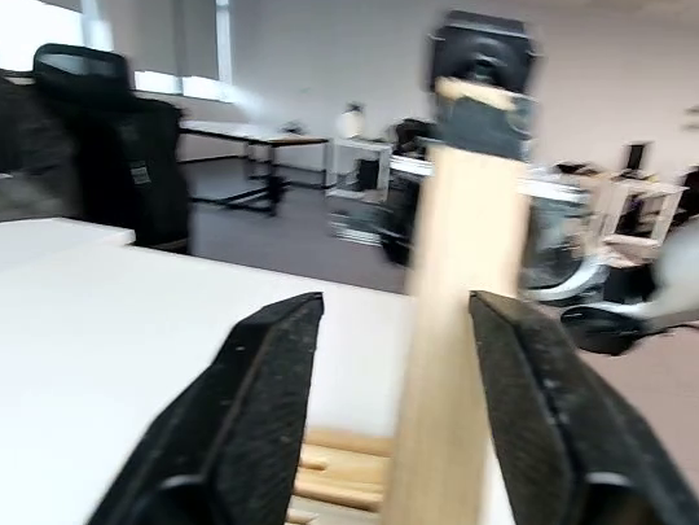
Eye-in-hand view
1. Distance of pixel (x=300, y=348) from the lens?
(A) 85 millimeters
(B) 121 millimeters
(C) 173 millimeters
A
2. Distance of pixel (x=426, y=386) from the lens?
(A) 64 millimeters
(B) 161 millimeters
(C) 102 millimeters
C
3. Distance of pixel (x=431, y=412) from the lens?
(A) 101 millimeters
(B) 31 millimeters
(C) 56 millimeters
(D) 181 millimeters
A
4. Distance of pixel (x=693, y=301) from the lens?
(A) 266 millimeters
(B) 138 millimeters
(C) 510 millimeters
A
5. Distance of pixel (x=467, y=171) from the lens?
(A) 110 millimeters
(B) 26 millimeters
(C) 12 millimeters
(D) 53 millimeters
A
